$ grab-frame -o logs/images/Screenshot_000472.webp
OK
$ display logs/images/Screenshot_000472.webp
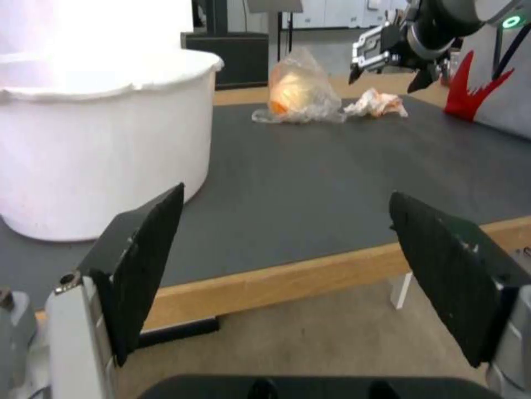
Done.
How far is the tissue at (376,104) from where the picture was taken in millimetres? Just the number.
476

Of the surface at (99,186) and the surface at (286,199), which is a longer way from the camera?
surface at (286,199)

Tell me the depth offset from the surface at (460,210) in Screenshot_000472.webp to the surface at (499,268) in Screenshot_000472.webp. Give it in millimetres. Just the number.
-181

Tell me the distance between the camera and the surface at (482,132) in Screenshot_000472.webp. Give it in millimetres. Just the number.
426

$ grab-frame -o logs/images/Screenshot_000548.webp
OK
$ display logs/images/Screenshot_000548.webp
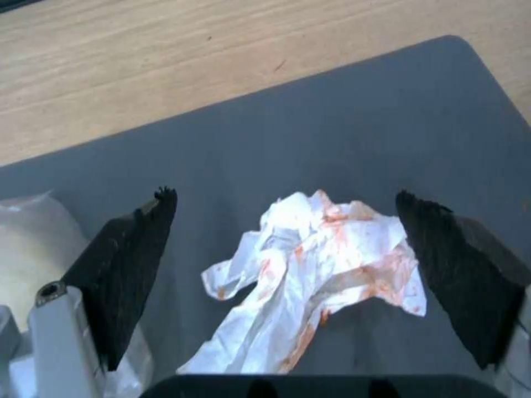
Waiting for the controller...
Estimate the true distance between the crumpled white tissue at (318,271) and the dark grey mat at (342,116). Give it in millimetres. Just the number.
97

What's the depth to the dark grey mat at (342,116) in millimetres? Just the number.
188

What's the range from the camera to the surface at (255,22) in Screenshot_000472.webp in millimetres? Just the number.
2803

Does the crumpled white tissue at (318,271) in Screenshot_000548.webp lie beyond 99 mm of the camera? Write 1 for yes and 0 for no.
1

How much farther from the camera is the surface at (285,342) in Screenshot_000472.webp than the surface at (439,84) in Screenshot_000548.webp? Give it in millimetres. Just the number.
898

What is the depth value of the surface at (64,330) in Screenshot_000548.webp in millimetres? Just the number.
60

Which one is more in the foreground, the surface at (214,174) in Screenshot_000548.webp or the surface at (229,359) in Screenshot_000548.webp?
surface at (229,359) in Screenshot_000548.webp

